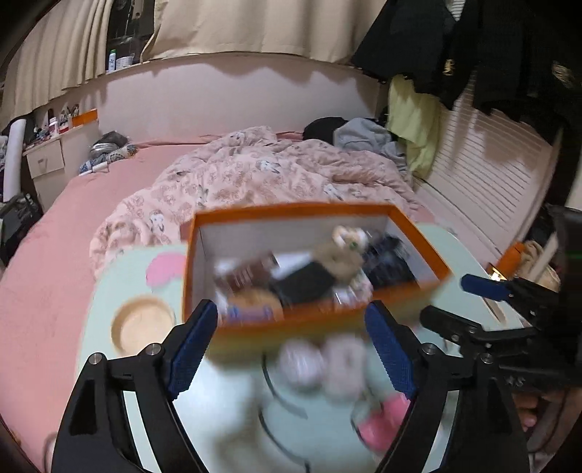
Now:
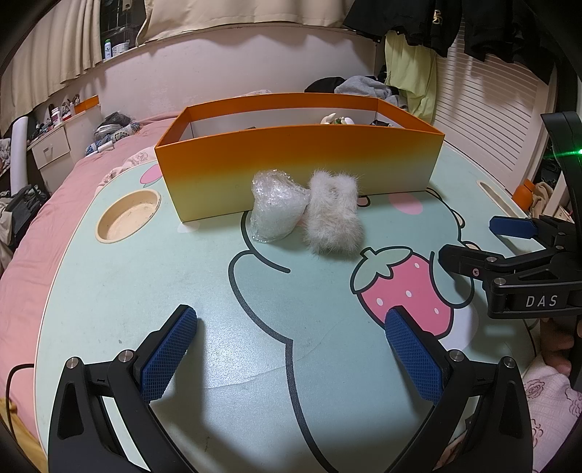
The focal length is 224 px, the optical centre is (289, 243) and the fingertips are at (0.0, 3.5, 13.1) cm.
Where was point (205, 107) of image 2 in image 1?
[216, 214]
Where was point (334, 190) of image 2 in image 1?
[348, 363]
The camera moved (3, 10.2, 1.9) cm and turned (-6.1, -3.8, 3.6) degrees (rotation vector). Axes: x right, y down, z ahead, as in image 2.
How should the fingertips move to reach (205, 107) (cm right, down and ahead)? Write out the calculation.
In image 1: (216, 214)
Lens distortion: too large to triangulate
Estimated depth ≈ 20.5 cm
Right of the camera ≈ -9.4 cm
Down from the camera ≈ -15.2 cm
From the fingertips = (right, down, depth) − fingertips = (-9.4, -15.2, 20.5) − (0.0, 3.5, 13.1) = (-9.4, -18.7, 7.4) cm
If I closed now, would that point be between the fingertips? no
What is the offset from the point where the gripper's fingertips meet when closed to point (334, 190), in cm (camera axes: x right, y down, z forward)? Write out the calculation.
In image 1: (348, 363)
Lens distortion: too large to triangulate
Estimated depth ≈ 13.2 cm
Right of the camera = (x − centre x) × depth / focal length = (334 − 289) × 13.2 / 224 = 2.7 cm
Down from the camera = (y − centre y) × depth / focal length = (190 − 243) × 13.2 / 224 = -3.1 cm
From the fingertips = (right, down, depth) − fingertips = (2.7, -3.1, 13.2) − (0.0, 3.5, 13.1) = (2.7, -6.6, 0.1) cm
If I closed now, would that point be between the fingertips? no
